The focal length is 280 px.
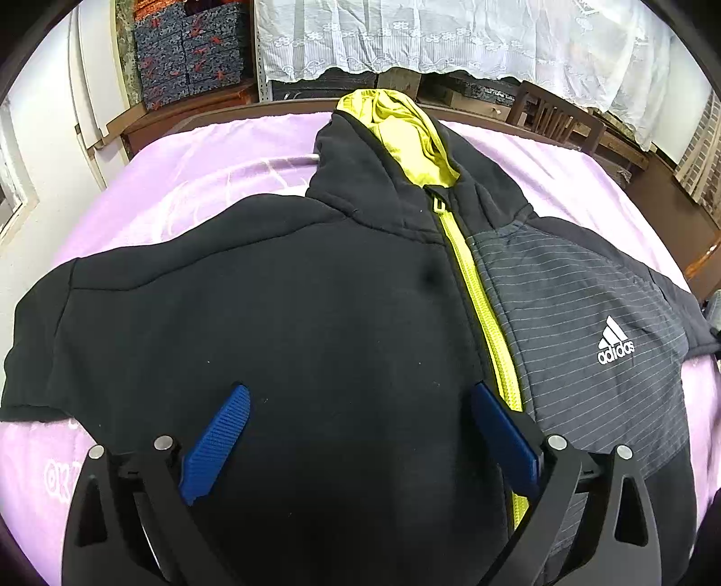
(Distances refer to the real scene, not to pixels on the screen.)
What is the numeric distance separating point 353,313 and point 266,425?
6.5cm

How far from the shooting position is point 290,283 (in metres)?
0.14

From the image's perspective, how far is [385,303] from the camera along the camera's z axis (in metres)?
0.14

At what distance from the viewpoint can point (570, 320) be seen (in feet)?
0.42

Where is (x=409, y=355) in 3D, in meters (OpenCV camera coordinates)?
(0.022, 0.022, 0.122)

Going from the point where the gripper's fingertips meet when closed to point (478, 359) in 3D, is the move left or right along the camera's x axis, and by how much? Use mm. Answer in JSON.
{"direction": "right", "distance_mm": 54}

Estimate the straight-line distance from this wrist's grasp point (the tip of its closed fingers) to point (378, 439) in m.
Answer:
0.03

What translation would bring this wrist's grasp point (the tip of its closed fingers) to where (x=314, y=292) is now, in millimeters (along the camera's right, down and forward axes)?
(-23, -42, 7)

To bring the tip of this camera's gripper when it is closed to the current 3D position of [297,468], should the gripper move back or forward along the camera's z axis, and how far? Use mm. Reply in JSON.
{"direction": "back", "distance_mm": 37}

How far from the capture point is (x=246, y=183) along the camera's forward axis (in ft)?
0.67

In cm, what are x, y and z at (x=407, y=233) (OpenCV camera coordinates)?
(2.8, -4.4, 16.1)

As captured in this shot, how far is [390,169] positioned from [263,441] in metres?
0.19

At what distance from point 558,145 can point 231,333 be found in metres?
0.63

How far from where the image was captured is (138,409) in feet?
0.33

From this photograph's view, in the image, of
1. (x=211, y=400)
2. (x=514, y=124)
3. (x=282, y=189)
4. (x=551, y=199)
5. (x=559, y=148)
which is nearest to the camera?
(x=211, y=400)

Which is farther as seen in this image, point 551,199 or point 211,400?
point 551,199

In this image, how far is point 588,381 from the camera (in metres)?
0.11

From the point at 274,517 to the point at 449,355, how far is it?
0.10 metres

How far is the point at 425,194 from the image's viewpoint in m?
0.18

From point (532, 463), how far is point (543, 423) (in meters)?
0.05

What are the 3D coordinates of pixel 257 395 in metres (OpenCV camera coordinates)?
(-0.044, 0.038, 0.110)

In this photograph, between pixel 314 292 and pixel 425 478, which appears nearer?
pixel 425 478

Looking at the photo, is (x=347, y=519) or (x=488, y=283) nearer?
(x=347, y=519)

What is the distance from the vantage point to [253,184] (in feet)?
0.67

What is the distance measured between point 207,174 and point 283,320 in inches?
7.54

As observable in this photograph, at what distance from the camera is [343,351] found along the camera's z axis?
12.3 cm

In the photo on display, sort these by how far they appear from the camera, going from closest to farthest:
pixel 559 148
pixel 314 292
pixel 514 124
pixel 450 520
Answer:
pixel 450 520, pixel 314 292, pixel 559 148, pixel 514 124
